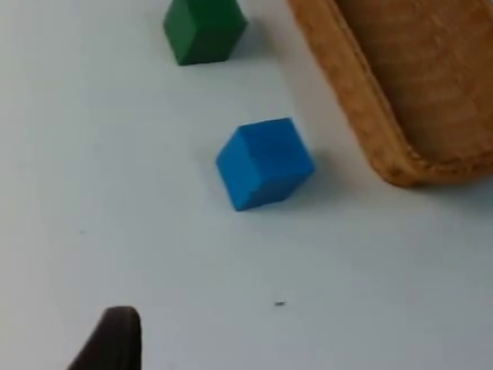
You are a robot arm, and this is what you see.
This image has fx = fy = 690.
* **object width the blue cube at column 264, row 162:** 2.8 in
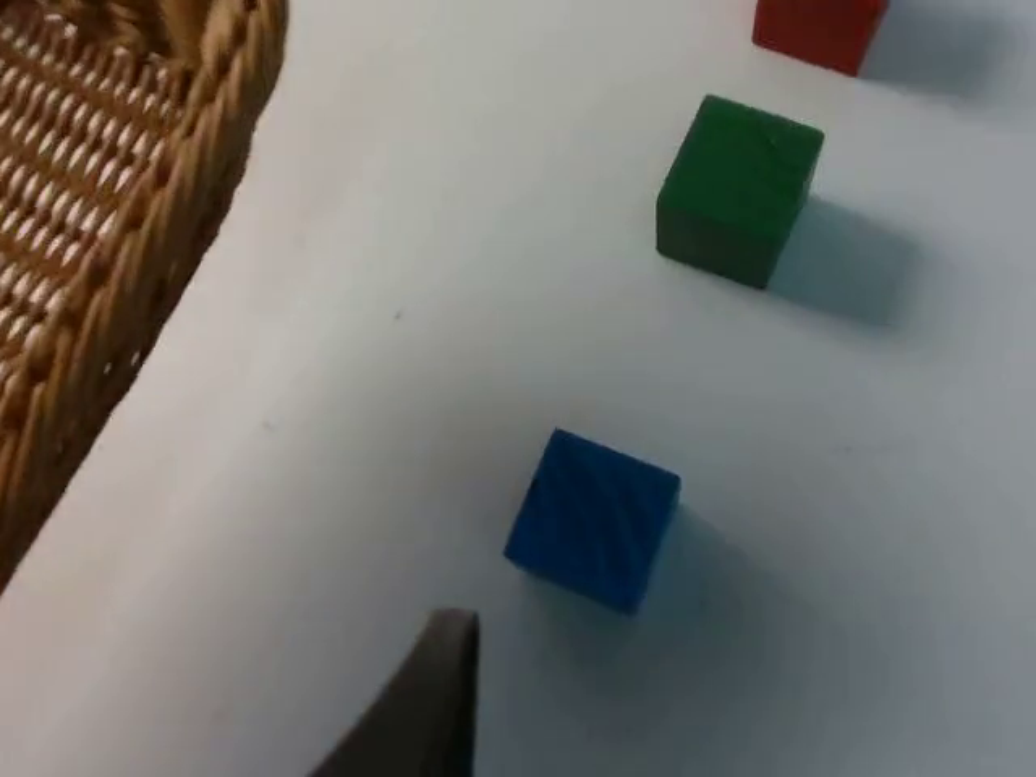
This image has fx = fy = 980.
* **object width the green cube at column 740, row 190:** 2.1 in
